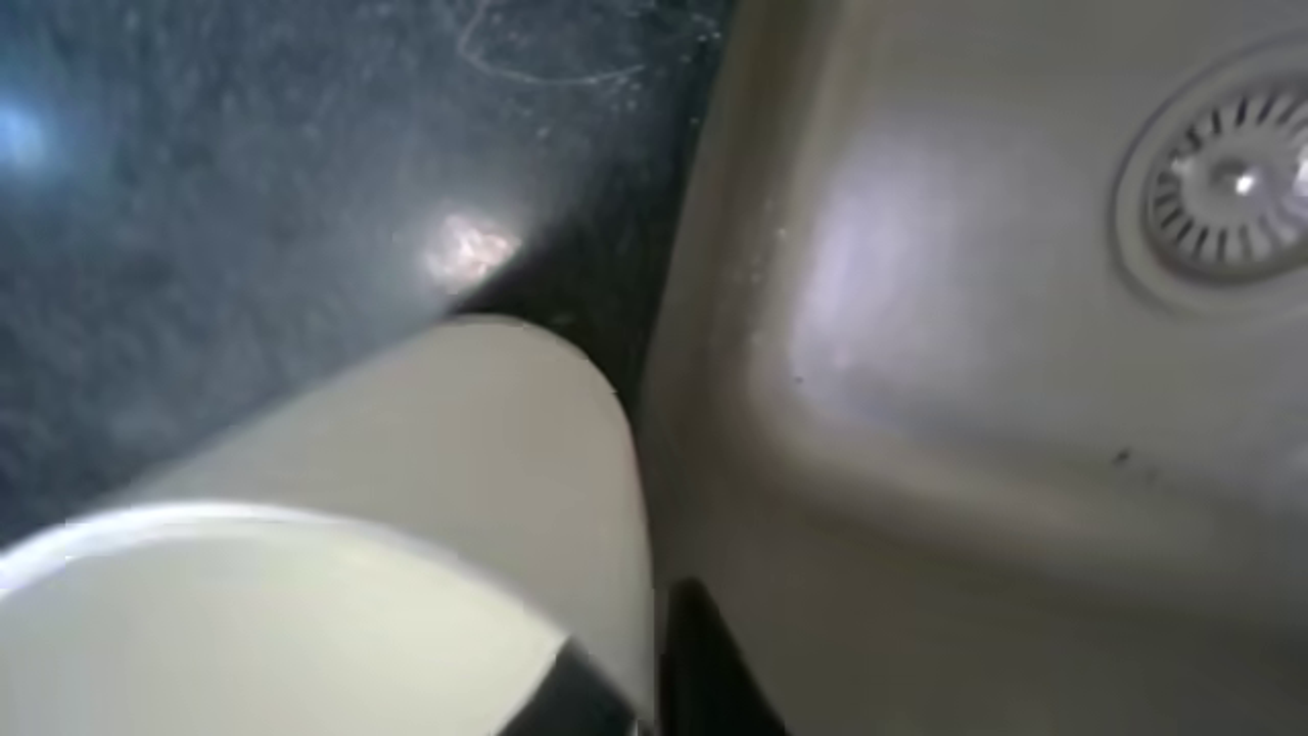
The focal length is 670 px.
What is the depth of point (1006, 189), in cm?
28.5
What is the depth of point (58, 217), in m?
0.14
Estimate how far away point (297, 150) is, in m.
0.13
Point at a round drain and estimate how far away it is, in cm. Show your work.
Pixel: (1210, 215)
Endpoints: (1210, 72), (1210, 309)
Size in pixels = 309 - 72 = 237 px
Real size: about 9.9 cm
Distance from the camera = focal length * real size / size in pixels = 670 * 9.9 / 237 = 28.0 cm
